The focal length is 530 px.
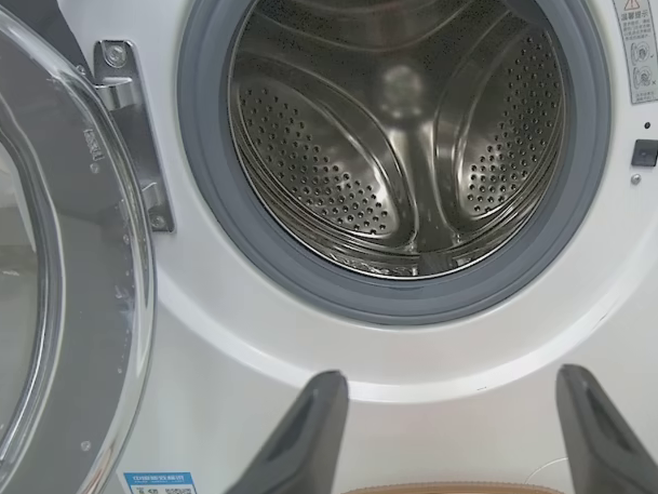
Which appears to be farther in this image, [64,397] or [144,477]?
[144,477]

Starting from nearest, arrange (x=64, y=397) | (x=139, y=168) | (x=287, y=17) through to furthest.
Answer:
(x=64, y=397) < (x=139, y=168) < (x=287, y=17)

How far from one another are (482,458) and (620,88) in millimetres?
394

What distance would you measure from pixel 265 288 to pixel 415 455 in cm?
23.8

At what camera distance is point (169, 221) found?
49.1cm

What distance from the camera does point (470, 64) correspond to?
728 mm

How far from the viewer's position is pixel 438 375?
0.521 meters

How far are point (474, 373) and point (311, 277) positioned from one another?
18.9cm

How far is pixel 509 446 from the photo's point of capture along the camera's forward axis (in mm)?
527

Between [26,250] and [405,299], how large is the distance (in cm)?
28.7

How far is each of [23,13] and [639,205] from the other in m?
0.453

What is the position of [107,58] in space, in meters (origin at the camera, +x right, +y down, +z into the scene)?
(-0.151, -0.131, 0.447)

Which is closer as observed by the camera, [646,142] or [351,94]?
[646,142]

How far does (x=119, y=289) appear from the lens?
13.25 inches

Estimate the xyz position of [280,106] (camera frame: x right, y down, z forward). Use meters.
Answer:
(-0.060, -0.193, 0.818)

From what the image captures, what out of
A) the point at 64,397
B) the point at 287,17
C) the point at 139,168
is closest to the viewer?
the point at 64,397

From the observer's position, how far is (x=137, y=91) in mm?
453

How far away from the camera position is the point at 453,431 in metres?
0.526

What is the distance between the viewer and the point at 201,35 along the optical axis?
437 mm

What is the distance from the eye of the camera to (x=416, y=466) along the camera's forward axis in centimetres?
55.0

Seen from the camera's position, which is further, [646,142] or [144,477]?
[144,477]

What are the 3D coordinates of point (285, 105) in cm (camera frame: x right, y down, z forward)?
(-5.2, -19.4, 81.5)

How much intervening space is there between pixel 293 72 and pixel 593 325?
0.540m
